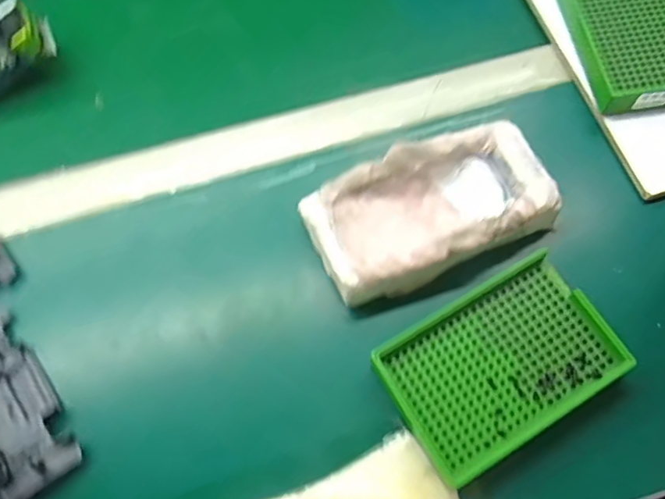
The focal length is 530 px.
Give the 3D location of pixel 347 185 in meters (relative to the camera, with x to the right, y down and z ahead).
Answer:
(0.012, -0.044, 0.364)

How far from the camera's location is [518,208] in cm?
34.6

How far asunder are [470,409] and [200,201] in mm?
247

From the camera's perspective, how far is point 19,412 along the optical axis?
0.348 m

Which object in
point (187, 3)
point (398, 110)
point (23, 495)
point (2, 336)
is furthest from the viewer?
point (187, 3)

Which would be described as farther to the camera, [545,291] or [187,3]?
[187,3]

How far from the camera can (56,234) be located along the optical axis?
0.408m

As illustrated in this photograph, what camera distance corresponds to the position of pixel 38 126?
57.0cm

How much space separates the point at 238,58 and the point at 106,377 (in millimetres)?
388

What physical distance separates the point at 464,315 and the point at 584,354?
0.079 m

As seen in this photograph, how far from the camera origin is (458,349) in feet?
1.095

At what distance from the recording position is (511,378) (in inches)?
12.71

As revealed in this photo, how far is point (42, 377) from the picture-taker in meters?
0.363

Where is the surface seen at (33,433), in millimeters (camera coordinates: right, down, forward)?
(-185, 115, 339)

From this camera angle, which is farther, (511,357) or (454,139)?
(454,139)

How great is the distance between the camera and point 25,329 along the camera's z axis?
376 mm

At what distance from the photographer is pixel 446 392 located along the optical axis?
324 mm

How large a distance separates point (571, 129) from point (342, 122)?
0.610 feet

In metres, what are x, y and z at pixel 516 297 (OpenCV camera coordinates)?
(0.123, 0.032, 0.342)

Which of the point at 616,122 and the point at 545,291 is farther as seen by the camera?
the point at 616,122

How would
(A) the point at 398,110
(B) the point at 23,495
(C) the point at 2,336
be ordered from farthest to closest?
(A) the point at 398,110 > (C) the point at 2,336 > (B) the point at 23,495

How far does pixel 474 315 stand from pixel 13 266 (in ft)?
1.074

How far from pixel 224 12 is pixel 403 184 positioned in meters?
0.335
